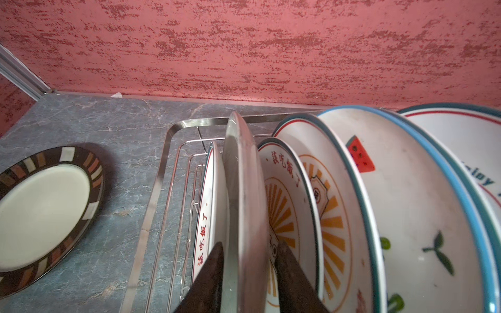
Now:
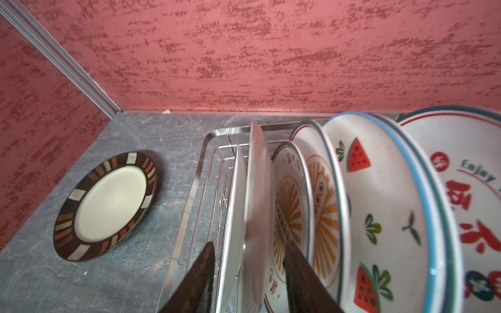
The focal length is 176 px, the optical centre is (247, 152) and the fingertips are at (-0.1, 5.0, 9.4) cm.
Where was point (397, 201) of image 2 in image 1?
[415, 216]
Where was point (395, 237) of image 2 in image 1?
[413, 258]
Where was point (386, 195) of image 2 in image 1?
[398, 207]
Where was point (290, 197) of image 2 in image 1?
[277, 204]
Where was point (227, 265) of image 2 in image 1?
out of view
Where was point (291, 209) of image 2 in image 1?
[279, 219]
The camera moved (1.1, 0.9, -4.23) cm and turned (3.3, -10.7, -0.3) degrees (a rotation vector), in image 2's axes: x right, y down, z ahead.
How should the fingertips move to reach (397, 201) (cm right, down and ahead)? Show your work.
In image 1: (415, 216)
Lens distortion: small
Without the rotation = (415, 216) rotated by (-3.3, 10.7, 0.3) degrees = (499, 247)
Shift in x = 499 - 397 = 102 px
Pixels from centre = 499 - 247 = 252 px
Depth = (focal length * move right - pixels from centre * move ahead) / shift = (176 * 1.1 - 252 * (-4.23)) / 102 = (193.6 - (-1065.96)) / 102 = 1259.56 / 102 = 12.3 cm
Right of the camera ≈ 10.5 cm
Down from the camera ≈ 3.3 cm
From the fingertips = (right, down, depth) - fingertips = (10.5, 3.3, 12.3) - (-0.1, 5.0, 9.4) = (10.6, -1.7, 2.9) cm
Between the fingers? no
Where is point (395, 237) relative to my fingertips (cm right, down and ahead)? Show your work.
In image 1: (413, 258)
Lens distortion: small
Without the rotation = (413, 258) rotated by (-3.3, 10.7, 0.3) degrees = (499, 302)
Shift in x = 499 - 395 = 104 px
Pixels from centre = 499 - 247 = 252 px
Depth = (focal length * move right - pixels from centre * move ahead) / shift = (176 * 1.1 - 252 * (-4.23)) / 104 = (193.6 - (-1065.96)) / 104 = 1259.56 / 104 = 12.1 cm
Right of the camera ≈ 10.2 cm
Down from the camera ≈ 5.5 cm
From the fingertips = (right, down, depth) - fingertips = (10.2, 5.5, 12.1) - (-0.1, 5.0, 9.4) = (10.3, 0.5, 2.7) cm
Between the fingers? no
